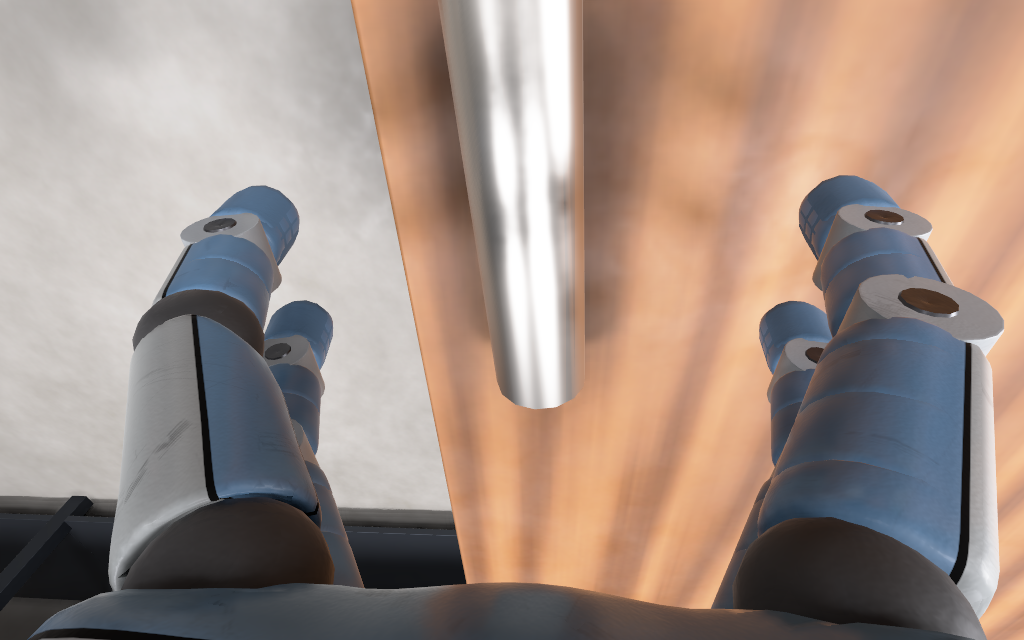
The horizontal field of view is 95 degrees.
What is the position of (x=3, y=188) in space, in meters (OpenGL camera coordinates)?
(-1.127, 0.291, -1.035)

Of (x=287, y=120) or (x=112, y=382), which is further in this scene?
(x=112, y=382)

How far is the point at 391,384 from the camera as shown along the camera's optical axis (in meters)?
1.320

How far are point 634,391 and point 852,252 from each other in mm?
137

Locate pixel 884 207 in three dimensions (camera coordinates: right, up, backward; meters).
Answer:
(0.079, 0.024, -0.099)

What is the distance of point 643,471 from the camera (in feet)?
0.821

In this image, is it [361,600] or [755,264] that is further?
[755,264]

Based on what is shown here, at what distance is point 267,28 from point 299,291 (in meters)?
0.559

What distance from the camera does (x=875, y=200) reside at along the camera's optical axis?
100 mm

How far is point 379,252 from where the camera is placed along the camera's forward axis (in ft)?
3.519

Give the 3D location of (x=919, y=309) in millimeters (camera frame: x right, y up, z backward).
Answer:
(59, 2, -68)

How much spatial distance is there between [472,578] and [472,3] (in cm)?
34.2

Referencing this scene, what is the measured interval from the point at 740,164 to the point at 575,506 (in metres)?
0.203

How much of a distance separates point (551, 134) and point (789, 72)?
0.256 feet

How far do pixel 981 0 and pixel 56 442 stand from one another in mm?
2265

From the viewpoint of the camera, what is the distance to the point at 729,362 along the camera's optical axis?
203 millimetres

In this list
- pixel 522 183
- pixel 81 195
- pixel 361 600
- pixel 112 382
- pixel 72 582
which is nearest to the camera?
pixel 361 600

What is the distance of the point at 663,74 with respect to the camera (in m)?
0.140

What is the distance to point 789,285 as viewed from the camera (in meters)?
0.179

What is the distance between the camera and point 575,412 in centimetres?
22.7

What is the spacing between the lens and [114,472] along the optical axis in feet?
5.454

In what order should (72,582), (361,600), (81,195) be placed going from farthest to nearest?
(72,582)
(81,195)
(361,600)

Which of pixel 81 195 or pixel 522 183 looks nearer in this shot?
pixel 522 183
